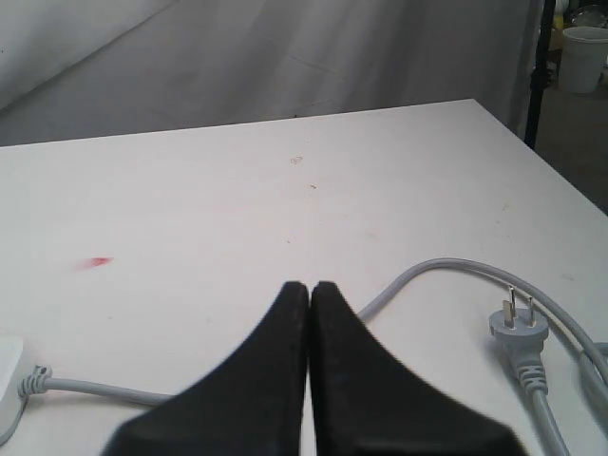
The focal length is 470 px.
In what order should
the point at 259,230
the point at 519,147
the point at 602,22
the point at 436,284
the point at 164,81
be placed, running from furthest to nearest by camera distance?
the point at 602,22, the point at 164,81, the point at 519,147, the point at 259,230, the point at 436,284

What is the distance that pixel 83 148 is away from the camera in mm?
634

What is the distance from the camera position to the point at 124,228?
47.0 centimetres

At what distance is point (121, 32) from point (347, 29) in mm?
425

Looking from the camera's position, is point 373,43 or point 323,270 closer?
point 323,270

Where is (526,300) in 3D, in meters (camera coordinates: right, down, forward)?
(0.167, 0.070, 0.354)

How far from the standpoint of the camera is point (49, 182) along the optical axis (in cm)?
55.8

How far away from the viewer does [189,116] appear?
97.3cm

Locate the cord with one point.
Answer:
(438,263)

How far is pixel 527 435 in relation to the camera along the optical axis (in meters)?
0.271

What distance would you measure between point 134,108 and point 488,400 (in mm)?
862

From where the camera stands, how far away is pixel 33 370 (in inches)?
12.31

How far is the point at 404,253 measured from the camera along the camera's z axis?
410 mm

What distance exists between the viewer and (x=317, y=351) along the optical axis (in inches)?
3.66

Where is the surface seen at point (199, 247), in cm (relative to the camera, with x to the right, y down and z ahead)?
(-9.8, 3.8, 43.7)

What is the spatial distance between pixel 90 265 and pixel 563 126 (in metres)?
2.038

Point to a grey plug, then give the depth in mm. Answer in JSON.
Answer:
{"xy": [518, 328], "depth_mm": 298}

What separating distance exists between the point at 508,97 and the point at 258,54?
55.6cm

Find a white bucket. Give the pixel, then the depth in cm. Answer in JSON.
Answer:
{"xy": [584, 57], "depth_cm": 201.7}

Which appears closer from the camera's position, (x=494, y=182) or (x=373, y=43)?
(x=494, y=182)
